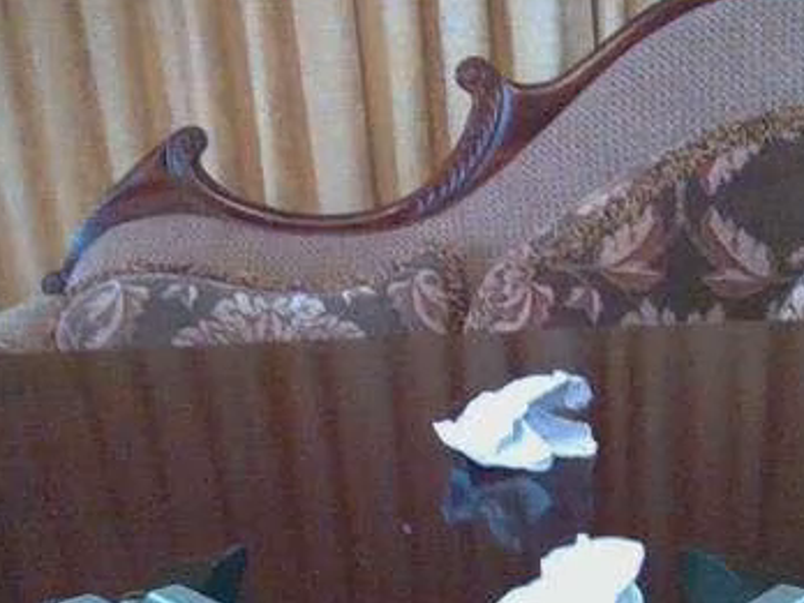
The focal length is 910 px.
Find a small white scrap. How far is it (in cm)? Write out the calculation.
Position in the image: (509, 428)
Endpoints: (506, 387), (531, 469)
Span in pixels = √((531 − 506)² + (469 − 387)²) = 86 px
Real span ≈ 3.2 cm
Distance = focal length × real span ÷ span in pixels = 910 × 3.2 ÷ 86 = 33.9 cm
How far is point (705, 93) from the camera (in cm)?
150.8
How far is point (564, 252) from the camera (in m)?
1.41
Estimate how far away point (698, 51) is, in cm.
151.8
